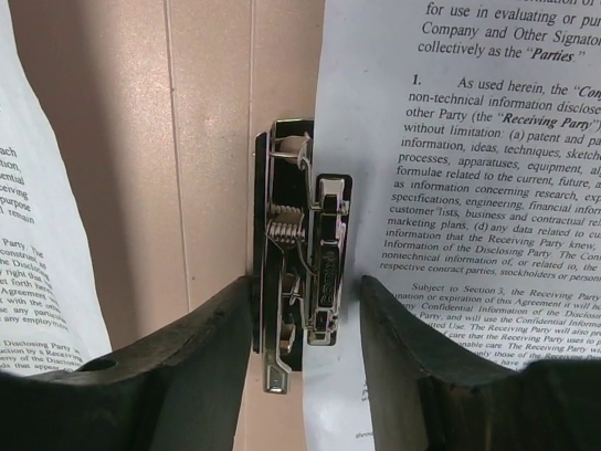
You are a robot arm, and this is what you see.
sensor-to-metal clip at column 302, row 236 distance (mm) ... 133
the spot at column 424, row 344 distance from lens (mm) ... 85
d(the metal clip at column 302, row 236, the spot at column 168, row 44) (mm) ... 63
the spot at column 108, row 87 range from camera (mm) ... 118
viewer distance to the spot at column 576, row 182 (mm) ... 125
